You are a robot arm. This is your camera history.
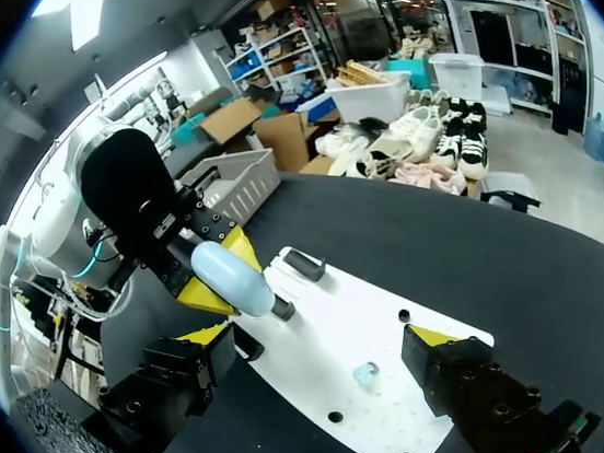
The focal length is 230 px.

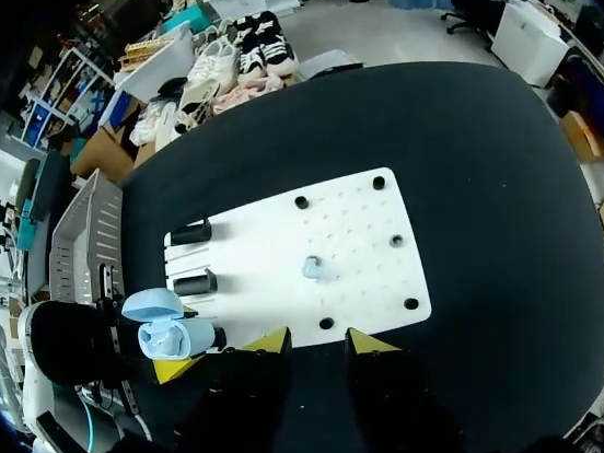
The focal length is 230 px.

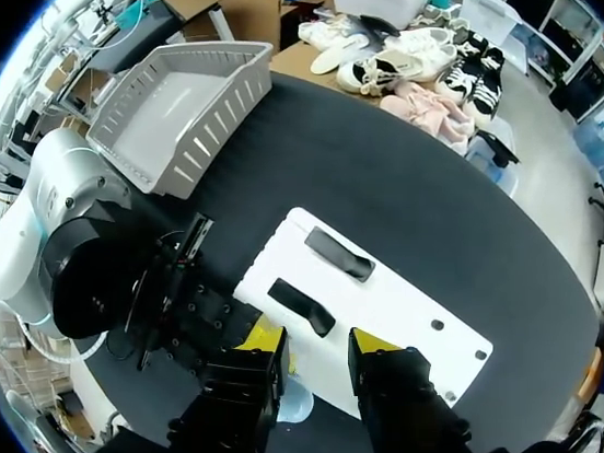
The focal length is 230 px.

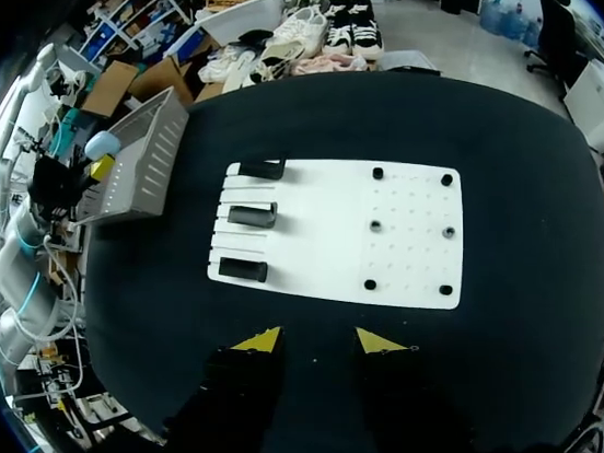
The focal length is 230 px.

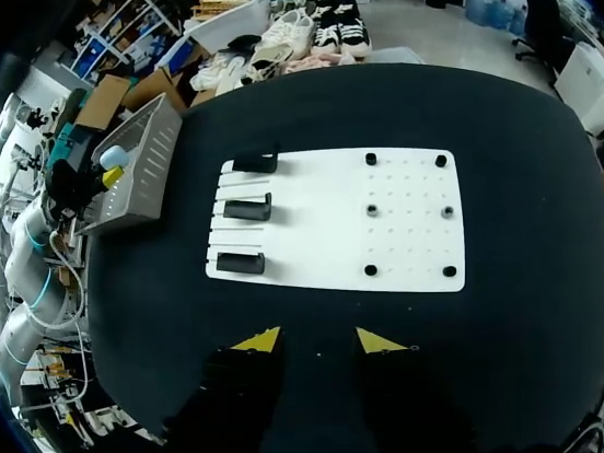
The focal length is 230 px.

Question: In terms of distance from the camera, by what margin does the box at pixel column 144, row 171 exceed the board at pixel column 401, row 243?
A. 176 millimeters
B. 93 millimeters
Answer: B. 93 millimeters

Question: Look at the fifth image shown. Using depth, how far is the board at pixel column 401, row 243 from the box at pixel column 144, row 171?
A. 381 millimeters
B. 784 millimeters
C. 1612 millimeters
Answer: A. 381 millimeters

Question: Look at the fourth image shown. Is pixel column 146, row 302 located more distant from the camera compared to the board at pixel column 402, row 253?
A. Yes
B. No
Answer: A. Yes

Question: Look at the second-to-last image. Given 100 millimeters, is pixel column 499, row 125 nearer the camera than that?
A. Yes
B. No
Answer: B. No

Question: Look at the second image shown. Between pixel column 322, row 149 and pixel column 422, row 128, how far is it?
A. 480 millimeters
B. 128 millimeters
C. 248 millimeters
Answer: B. 128 millimeters

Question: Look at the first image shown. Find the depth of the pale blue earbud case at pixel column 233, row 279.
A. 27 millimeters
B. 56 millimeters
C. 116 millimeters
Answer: C. 116 millimeters

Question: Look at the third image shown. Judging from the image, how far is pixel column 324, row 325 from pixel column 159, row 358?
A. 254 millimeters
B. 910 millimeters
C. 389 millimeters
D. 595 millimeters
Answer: A. 254 millimeters

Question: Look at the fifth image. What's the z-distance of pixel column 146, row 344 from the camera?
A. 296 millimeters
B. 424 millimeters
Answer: A. 296 millimeters

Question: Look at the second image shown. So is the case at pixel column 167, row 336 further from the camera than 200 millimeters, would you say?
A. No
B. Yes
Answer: A. No

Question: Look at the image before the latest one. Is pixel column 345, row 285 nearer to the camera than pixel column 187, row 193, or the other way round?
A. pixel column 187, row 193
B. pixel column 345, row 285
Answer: B. pixel column 345, row 285

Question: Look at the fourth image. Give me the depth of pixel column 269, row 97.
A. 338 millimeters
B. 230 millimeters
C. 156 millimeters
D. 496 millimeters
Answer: A. 338 millimeters

